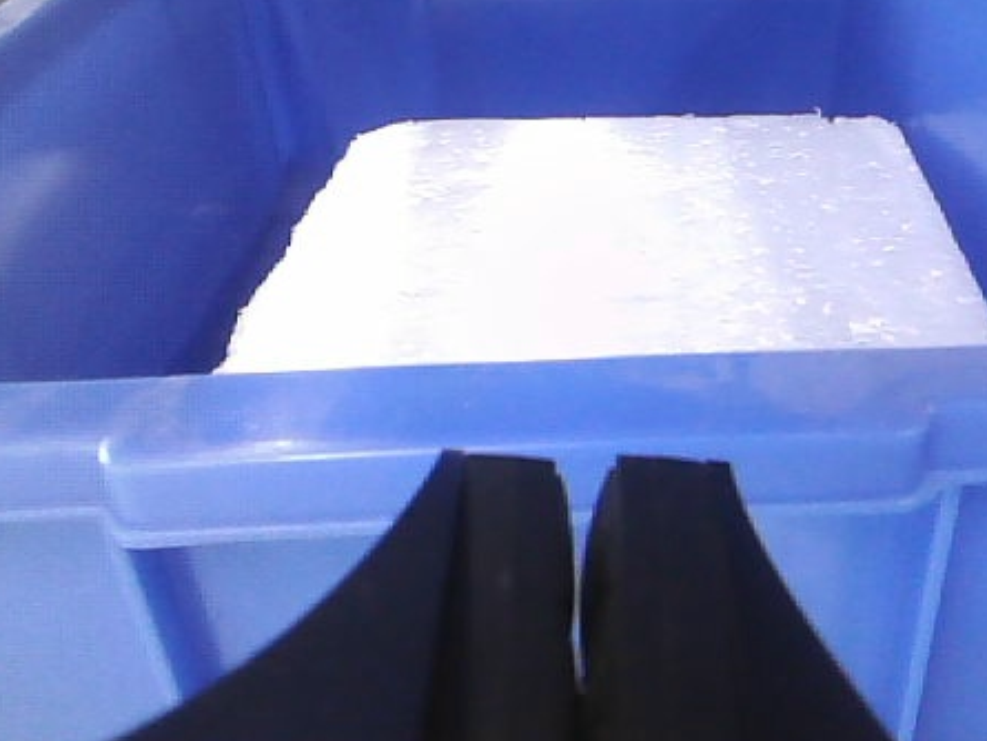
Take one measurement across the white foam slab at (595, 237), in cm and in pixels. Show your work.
Physical size: about 24.0 cm
Edges: (287, 249), (947, 224)
Apparent size = sqrt((947 - 287)^2 + (249 - 224)^2) = 660 px
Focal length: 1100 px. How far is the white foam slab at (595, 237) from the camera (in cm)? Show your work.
Depth = focal length * physical size / apparent size = 1100 * 24.0 / 660 = 40.0 cm
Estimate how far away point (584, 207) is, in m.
0.42
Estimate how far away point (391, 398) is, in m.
0.17
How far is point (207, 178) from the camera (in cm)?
49.5
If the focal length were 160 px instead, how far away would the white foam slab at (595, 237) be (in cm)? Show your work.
Depth = focal length * physical size / apparent size = 160 * 24.0 / 660 = 5.8 cm
